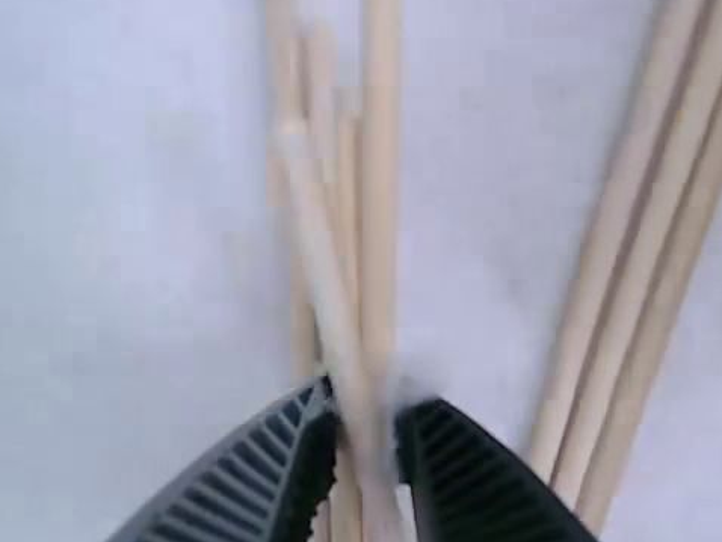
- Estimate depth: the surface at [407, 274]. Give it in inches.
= 5.7
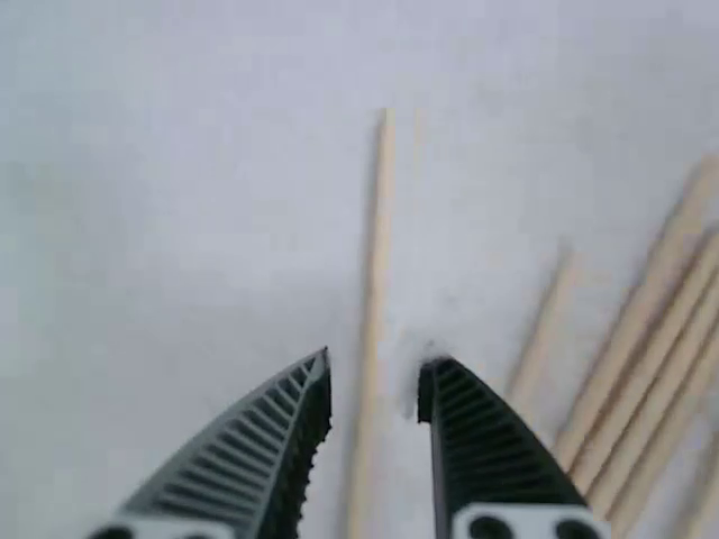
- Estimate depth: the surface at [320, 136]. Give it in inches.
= 7.2
